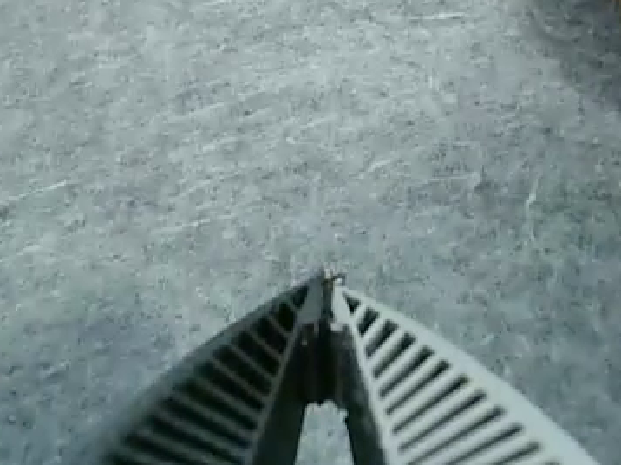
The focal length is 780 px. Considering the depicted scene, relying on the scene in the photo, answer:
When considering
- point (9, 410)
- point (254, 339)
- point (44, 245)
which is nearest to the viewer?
point (254, 339)

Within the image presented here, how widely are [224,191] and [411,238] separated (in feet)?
0.17

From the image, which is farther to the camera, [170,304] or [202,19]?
[202,19]

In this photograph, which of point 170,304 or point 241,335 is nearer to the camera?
point 241,335

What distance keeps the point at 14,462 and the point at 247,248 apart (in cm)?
7.0

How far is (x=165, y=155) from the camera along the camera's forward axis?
0.718 ft

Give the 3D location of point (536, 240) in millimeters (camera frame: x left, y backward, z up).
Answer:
(-60, -203, -2)

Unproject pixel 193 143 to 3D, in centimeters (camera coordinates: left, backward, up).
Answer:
(3.3, -22.1, 2.5)

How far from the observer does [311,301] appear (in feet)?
0.42

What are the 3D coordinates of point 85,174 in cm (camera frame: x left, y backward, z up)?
(6.0, -21.6, 1.6)

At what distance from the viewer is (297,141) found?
0.22m

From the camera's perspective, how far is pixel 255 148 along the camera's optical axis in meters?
0.22

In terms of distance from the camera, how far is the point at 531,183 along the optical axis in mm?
212

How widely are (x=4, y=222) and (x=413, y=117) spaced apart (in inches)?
4.46

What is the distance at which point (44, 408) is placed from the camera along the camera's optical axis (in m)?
0.18

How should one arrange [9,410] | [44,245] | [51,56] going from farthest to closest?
[51,56] → [44,245] → [9,410]

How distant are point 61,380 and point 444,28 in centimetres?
14.9

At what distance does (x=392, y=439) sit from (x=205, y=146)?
0.457ft

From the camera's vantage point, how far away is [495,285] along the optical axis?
197 mm

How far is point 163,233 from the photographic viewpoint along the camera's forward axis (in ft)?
0.68

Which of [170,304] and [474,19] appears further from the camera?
[474,19]

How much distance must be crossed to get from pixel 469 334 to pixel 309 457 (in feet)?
0.16

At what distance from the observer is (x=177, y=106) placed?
0.23m
